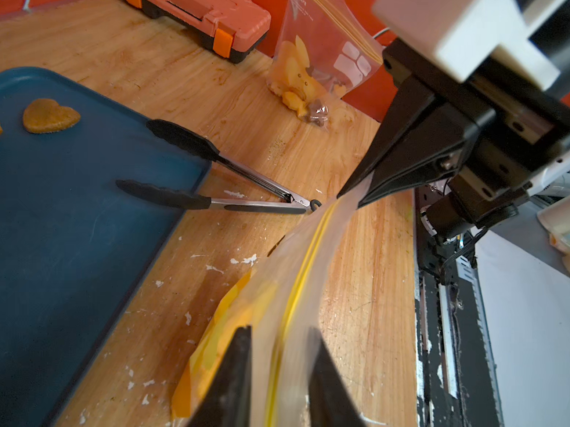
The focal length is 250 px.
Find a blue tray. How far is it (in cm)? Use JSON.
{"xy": [42, 253], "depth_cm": 22.6}
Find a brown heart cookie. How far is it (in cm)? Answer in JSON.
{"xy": [49, 117], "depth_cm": 28.8}
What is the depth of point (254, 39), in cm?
52.7
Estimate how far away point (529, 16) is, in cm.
8.2
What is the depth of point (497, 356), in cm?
35.1
